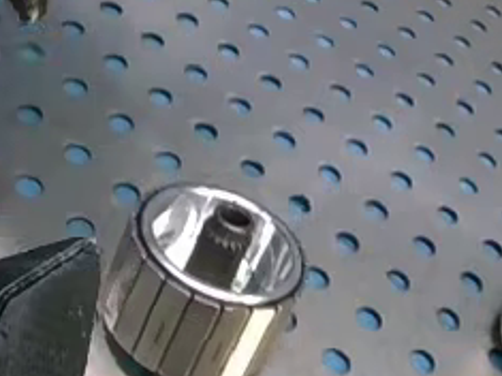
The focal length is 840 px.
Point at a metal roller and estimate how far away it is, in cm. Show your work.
Location: (204, 280)
Edges: (116, 253), (285, 320)
Size in pixels = sqrt((285 - 116)^2 + (320 - 253)^2) = 182 px
Physical size ≈ 3.4 cm
Depth = focal length * physical size / size in pixels = 840 * 3.4 / 182 = 15.7 cm
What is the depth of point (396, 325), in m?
0.20
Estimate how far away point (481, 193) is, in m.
0.24
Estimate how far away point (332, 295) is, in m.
0.20
